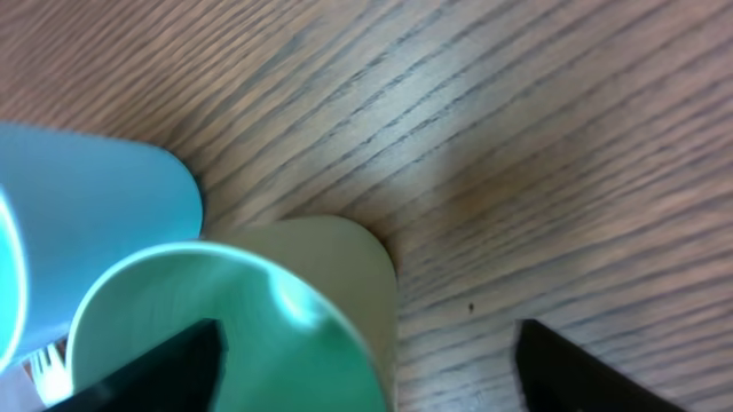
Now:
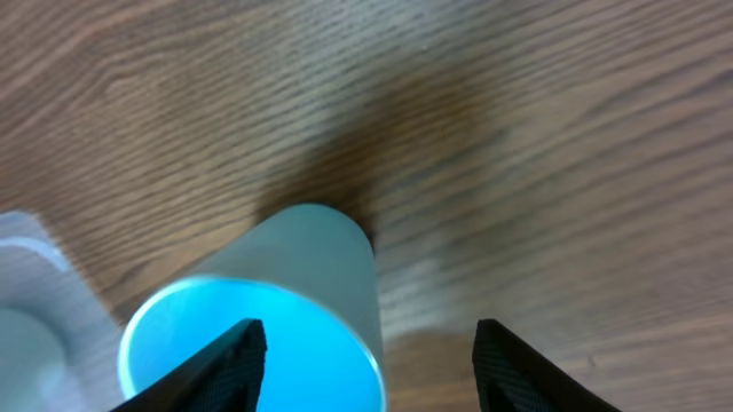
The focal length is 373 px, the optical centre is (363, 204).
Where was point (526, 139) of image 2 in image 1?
[327, 43]
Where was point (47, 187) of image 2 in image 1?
out of view
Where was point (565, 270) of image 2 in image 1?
[409, 190]
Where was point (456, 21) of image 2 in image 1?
out of view
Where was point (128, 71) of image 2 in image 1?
out of view
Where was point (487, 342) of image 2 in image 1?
on the gripper
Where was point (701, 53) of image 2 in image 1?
out of view
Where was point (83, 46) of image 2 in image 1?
out of view
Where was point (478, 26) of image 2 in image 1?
out of view
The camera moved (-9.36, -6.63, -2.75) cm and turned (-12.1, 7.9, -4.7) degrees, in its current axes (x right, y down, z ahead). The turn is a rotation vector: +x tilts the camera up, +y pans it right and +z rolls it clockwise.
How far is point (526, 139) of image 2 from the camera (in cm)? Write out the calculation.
Same point in image 1: (327, 43)
Lens distortion: small
With the camera's turn undone = (327, 43) rotated by (12.1, -7.9, 4.7) degrees = (285, -72)
Parallax in x = 285 - 526 = -241 px
Pixels from centre = 285 - 363 = -78 px
Depth = (focal length * move right - pixels from centre * move ahead) / parallax = (373 * (-9.36) - (-78) * (-2.75)) / (-241) = (-3491.28 - 214.5) / (-241) = -3705.78 / (-241) = 15.4 cm
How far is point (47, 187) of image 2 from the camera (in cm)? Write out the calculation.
Same point in image 1: out of view, so can't triangulate
Estimated depth ≈ 18.4 cm
